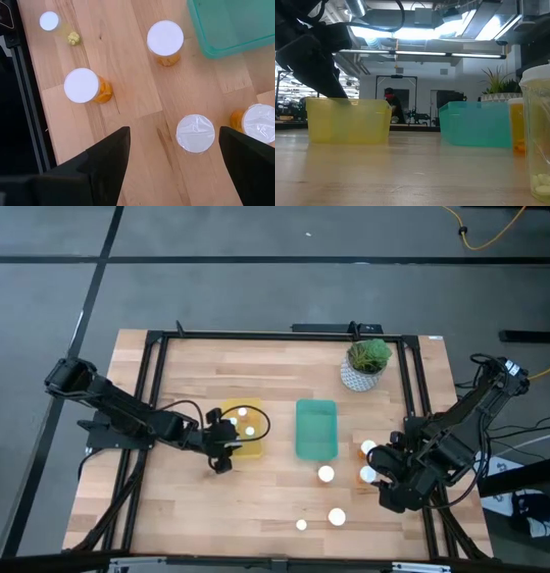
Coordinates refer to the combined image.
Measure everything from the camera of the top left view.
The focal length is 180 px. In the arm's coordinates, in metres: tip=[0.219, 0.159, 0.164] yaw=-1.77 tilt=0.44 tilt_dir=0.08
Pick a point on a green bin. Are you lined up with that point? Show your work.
Green bin: at (248, 23)
Where the gripper would land: (183, 125)
Error right in the picture ≈ 0.099 m
Error up in the picture ≈ 0.155 m
Picture right, in the arm's axes = (cos(yaw), sin(yaw)) = (cos(-1.77), sin(-1.77)) = (-0.198, -0.980)
Picture up, in the arm's axes = (-sin(yaw), cos(yaw)) = (0.980, -0.198)
Move = error right × picture right + error up × picture up = 0.099 × (-0.198, -0.980) + 0.155 × (0.980, -0.198) = (0.132, -0.128) m
Target = tip + move = (0.219, 0.159) + (0.132, -0.128) = (0.351, 0.031) m
Distance to move = √(0.132² + (-0.128)²) = 0.184 m
Lined up (within 0.02 m)? 0.184 ≥ 0.02, so no
